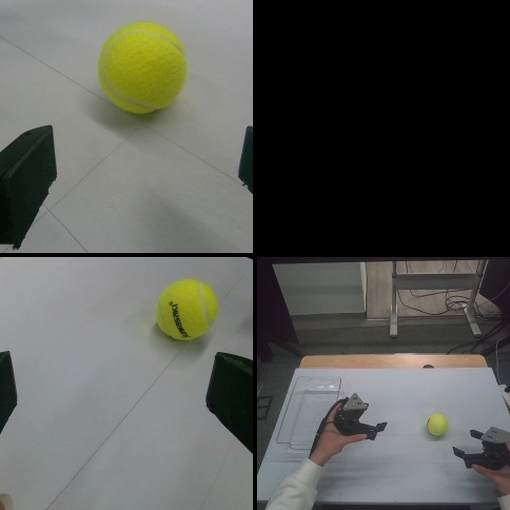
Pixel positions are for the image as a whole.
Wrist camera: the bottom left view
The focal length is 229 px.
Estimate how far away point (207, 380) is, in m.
0.248
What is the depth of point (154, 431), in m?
0.209
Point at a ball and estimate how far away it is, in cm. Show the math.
Pixel: (188, 308)
Opposite edges: (156, 309), (218, 309)
Apparent size = 218 - 156 = 62 px
Real size ≈ 6.4 cm
Depth = focal length × real size / apparent size = 229 × 6.4 / 62 = 23.6 cm
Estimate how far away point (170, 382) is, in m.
0.242
